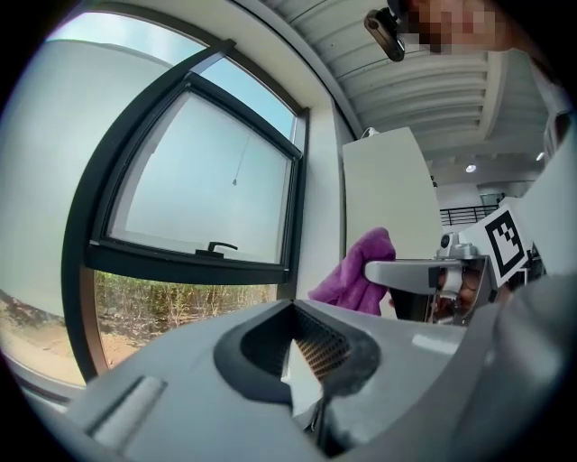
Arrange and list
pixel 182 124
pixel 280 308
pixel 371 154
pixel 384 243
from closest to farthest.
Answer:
pixel 280 308 < pixel 384 243 < pixel 182 124 < pixel 371 154

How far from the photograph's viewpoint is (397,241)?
453mm

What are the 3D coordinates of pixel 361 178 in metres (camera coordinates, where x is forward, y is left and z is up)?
(0.591, -0.349, 0.262)

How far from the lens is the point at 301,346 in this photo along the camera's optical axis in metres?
0.092

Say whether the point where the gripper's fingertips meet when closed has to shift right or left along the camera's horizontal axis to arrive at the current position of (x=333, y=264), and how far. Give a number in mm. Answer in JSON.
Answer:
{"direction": "right", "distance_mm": 197}

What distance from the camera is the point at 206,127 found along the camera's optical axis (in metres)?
0.472

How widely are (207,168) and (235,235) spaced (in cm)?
31.8

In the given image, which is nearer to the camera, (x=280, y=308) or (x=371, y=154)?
(x=280, y=308)

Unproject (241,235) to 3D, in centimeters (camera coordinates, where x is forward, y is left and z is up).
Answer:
(61.1, 22.6, -1.3)

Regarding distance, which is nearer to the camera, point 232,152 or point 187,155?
point 187,155

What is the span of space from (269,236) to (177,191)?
479 mm

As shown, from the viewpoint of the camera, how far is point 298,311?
95 mm

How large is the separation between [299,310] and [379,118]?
190.5 cm

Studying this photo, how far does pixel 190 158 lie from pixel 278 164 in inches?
19.92

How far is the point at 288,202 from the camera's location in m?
0.809

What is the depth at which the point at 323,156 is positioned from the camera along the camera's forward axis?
0.779 meters

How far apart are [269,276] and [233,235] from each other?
0.278 metres

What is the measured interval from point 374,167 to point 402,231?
32.6cm

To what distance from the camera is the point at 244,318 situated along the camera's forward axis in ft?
0.244

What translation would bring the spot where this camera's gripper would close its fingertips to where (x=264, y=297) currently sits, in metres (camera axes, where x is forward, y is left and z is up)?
(0.708, 0.171, -0.365)

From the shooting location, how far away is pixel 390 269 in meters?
0.106

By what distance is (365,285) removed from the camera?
126 millimetres

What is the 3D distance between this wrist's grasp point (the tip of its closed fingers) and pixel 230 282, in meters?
0.524

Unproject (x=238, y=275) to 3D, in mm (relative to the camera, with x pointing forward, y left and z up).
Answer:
(561, 225, -191)

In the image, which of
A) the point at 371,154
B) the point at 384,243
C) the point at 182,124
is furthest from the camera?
the point at 371,154

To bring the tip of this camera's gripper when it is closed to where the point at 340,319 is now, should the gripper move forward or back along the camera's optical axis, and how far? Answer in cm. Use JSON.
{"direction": "back", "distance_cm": 3.9}

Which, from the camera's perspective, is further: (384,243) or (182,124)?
(182,124)
